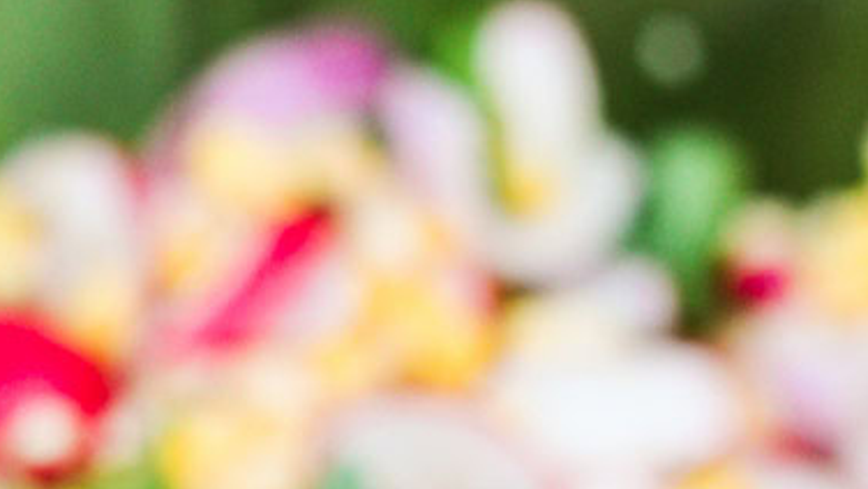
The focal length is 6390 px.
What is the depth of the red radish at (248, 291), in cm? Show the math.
Edges: (332, 206), (202, 353)
Real span ≈ 2.5 cm
Apparent span = √((332 − 202)² + (353 − 206)²) = 196 px
Distance = focal length × real span ÷ apparent span = 6390 × 2.5 ÷ 196 = 81.5 cm
